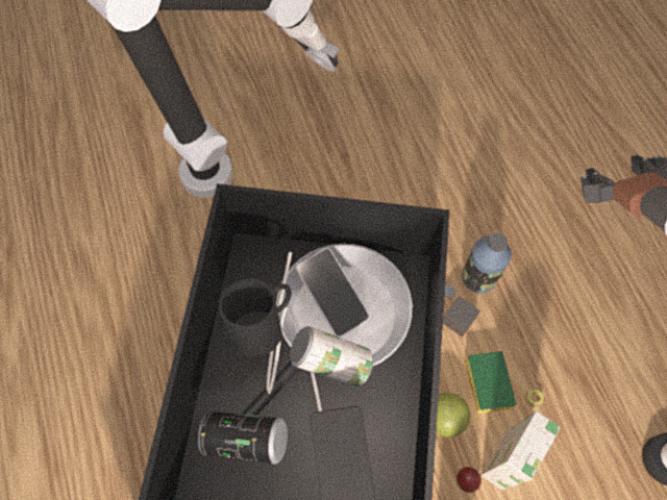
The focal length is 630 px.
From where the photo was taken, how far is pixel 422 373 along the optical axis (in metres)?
1.084

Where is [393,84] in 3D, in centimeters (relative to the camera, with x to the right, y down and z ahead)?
(13.2, -36.4, 138.7)

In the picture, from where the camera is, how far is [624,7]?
58.42 inches

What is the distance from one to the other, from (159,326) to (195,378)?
14.5cm

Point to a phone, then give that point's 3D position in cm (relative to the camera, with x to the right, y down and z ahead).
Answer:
(332, 292), at (-0.1, 7.6, 112.9)

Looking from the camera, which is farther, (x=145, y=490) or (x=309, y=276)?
(x=309, y=276)

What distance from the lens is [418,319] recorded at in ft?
3.770

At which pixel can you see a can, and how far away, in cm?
[331,356], 97.3 cm

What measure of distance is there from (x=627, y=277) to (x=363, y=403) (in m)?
0.552

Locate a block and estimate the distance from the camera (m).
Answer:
(461,316), 1.107 m

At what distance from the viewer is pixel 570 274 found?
46.90 inches

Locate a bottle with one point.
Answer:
[487,263]

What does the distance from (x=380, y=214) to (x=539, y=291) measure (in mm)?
344

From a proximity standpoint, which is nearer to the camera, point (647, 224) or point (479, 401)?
point (479, 401)

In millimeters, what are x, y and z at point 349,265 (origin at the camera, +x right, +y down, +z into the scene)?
(30, 29, 1187)

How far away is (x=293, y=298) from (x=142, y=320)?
28.2cm

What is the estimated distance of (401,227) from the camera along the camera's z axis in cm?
111.5

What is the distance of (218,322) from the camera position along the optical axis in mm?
1145

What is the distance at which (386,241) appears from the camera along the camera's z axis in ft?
3.840

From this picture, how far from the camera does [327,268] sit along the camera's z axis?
113.3 cm

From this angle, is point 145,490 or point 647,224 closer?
point 145,490
